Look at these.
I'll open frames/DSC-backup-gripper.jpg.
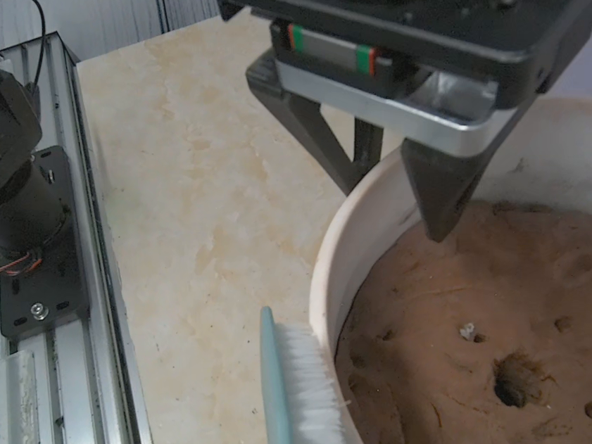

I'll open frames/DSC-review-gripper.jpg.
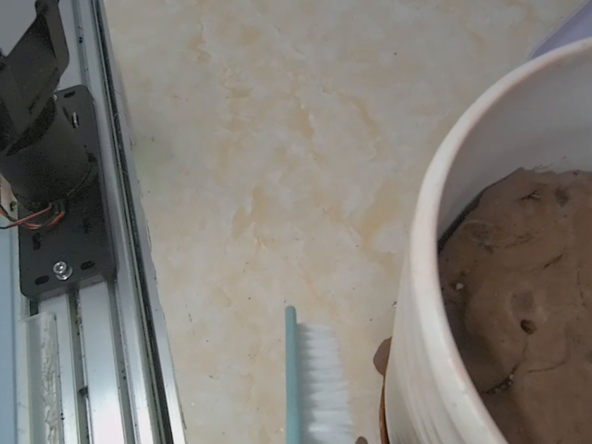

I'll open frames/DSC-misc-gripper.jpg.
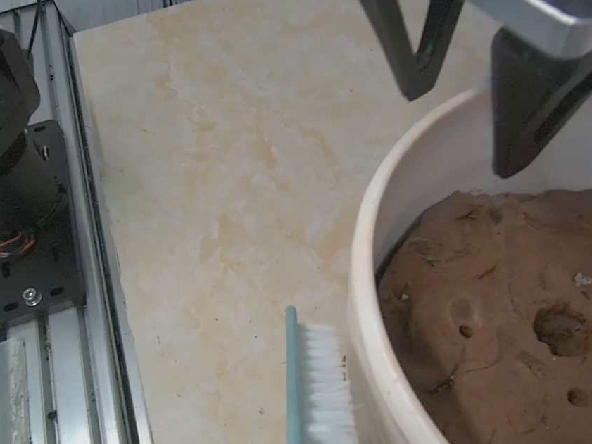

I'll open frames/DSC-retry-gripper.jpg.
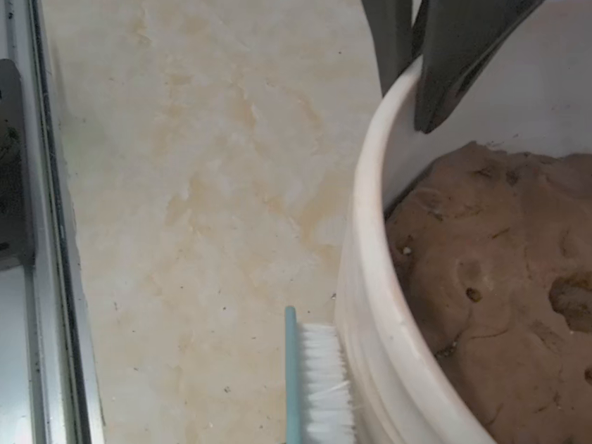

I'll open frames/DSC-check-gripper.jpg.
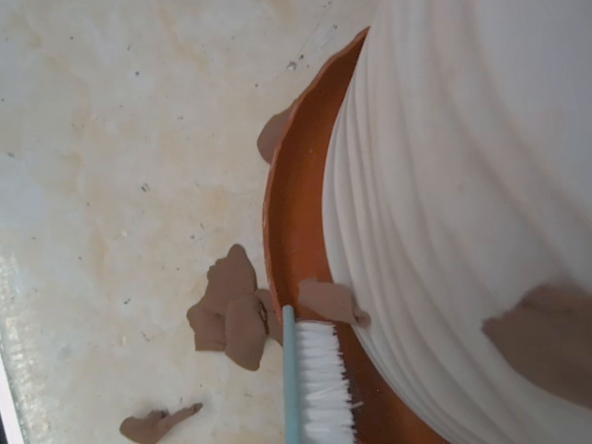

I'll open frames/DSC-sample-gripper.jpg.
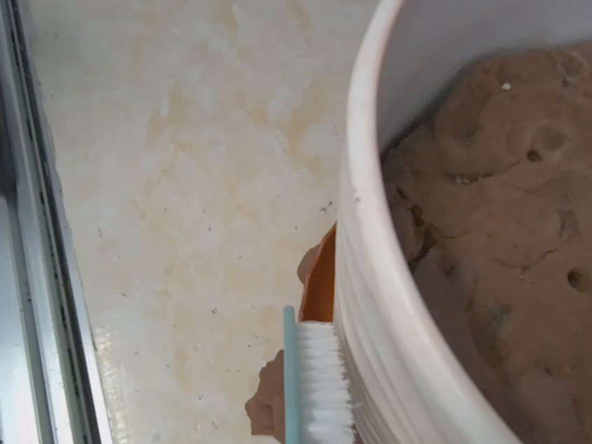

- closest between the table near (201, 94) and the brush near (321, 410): The brush
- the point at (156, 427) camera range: 25.0 cm
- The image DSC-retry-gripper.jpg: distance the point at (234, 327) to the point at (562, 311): 18.7 cm
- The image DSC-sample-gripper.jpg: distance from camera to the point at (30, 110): 36.4 cm
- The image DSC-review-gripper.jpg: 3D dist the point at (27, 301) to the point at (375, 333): 26.0 cm
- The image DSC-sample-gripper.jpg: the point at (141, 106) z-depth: 34.5 cm
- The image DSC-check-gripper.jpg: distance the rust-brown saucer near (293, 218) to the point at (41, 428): 13.1 cm
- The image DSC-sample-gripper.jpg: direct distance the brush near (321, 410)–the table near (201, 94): 28.1 cm
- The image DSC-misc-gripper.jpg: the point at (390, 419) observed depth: 13.0 cm
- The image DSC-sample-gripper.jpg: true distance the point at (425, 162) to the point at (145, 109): 23.4 cm
